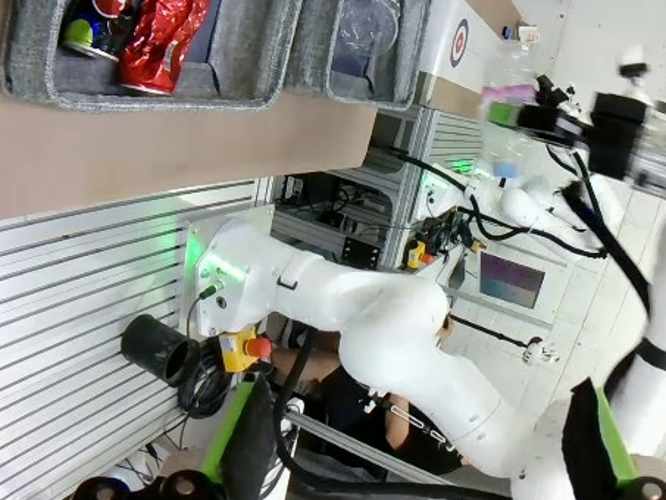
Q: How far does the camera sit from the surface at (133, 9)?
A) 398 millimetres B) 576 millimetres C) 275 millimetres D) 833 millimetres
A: A) 398 millimetres
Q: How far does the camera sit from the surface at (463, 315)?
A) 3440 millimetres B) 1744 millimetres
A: A) 3440 millimetres
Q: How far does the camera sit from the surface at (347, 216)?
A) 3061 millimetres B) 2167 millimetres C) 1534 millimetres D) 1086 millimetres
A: B) 2167 millimetres
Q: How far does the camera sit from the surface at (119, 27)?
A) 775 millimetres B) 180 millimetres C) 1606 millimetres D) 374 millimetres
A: D) 374 millimetres
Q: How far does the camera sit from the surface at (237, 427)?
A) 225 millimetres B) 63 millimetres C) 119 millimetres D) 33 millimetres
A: C) 119 millimetres
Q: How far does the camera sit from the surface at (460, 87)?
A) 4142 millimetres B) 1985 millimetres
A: B) 1985 millimetres
